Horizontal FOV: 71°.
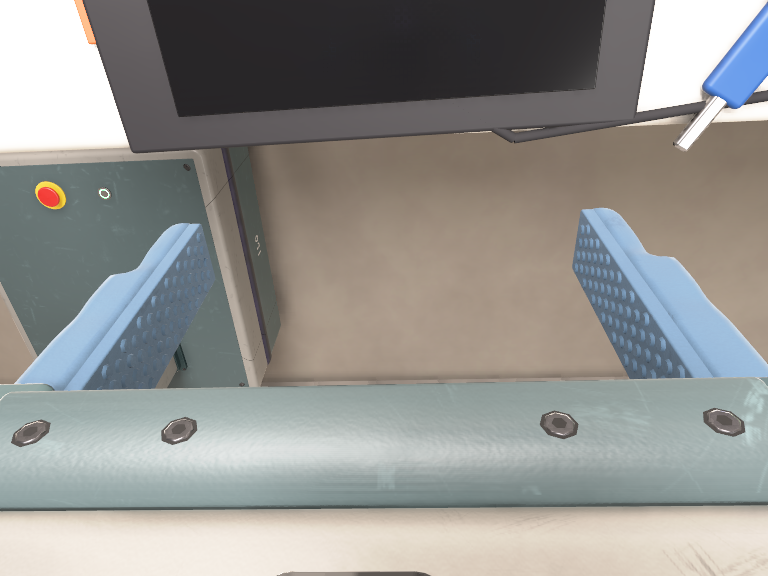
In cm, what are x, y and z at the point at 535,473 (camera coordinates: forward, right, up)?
(6.4, 1.8, -2.2)

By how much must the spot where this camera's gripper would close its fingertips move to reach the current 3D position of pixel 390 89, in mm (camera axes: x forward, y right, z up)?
(128, 2, 95)

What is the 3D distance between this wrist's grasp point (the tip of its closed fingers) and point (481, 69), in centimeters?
16.6

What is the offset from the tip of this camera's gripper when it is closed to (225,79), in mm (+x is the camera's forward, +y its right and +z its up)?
(129, -87, 100)

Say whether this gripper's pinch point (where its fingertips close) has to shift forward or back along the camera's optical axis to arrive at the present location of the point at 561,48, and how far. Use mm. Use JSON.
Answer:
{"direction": "forward", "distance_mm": 115}

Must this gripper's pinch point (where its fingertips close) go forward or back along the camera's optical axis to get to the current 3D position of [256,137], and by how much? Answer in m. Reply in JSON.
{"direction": "forward", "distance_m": 0.146}

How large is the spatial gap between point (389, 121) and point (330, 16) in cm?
6.1

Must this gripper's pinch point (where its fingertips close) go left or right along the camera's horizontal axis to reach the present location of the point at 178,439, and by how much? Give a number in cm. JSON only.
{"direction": "left", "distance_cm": 2.9}

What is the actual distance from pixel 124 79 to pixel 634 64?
273mm

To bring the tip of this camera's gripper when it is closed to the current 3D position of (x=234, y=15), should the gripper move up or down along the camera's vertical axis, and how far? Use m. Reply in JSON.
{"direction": "up", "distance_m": 0.126}

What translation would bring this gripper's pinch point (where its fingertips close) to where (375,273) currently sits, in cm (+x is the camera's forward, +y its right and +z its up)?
(107.0, -2.1, 2.0)

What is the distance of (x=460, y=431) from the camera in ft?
0.229

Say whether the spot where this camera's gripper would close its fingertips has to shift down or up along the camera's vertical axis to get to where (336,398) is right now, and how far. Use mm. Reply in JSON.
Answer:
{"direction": "down", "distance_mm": 29}

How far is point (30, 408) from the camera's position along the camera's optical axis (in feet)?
0.256

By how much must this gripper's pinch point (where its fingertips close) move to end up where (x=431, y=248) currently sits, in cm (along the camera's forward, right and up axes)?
(103.1, 10.4, 7.5)

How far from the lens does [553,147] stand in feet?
3.495

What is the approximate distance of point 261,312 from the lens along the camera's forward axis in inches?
43.50

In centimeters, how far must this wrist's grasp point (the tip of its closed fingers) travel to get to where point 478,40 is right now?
16.8

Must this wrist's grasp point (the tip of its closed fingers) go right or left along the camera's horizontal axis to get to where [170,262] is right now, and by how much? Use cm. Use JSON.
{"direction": "left", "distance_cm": 5.7}

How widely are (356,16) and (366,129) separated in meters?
0.058
